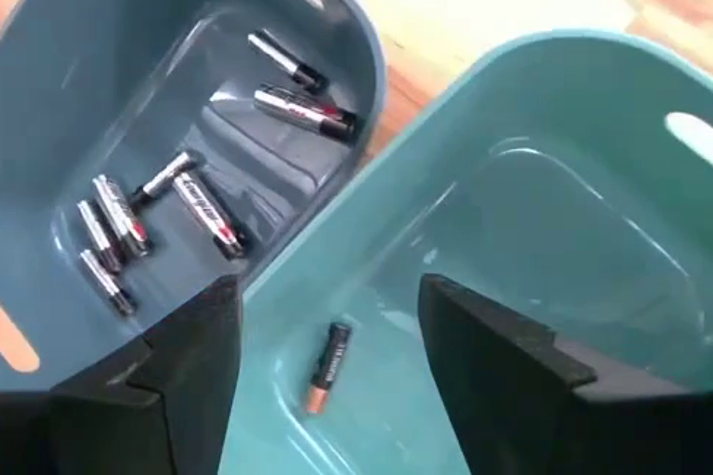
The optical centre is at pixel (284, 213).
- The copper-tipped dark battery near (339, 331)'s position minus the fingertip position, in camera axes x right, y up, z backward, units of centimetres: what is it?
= 1.2, -3.7, -11.6
